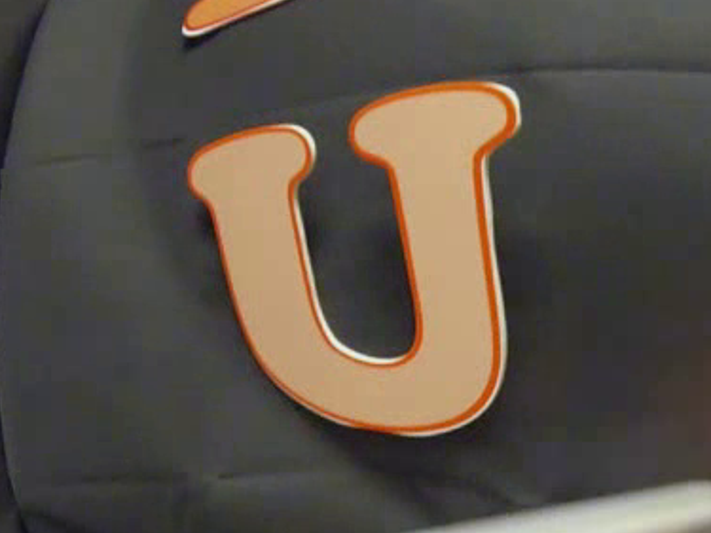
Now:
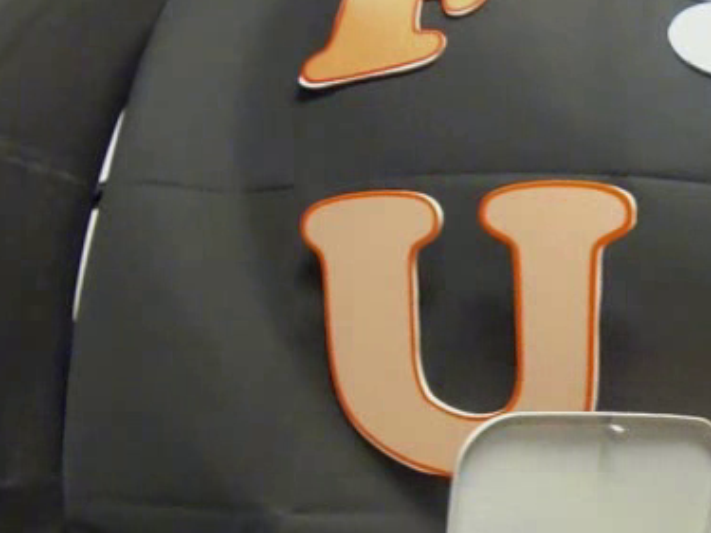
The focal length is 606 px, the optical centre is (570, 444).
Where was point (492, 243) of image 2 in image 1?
[368, 167]
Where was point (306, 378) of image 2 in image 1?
[218, 334]
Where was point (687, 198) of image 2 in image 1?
[606, 88]
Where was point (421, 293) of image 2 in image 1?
[308, 231]
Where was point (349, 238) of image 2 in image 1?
[230, 182]
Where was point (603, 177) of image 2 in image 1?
[495, 76]
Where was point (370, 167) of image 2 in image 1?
[254, 104]
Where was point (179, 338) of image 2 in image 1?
[92, 312]
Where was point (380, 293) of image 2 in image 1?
[268, 236]
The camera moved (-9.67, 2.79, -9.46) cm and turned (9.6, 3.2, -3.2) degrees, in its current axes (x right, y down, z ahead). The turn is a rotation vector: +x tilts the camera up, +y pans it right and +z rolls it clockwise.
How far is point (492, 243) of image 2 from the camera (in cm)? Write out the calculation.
In image 1: (368, 167)
Lens distortion: too large to triangulate
Depth by eye ≈ 57.6 cm
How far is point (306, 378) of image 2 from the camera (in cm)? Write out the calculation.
In image 1: (218, 334)
Lens distortion: too large to triangulate
Depth by eye ≈ 63.5 cm
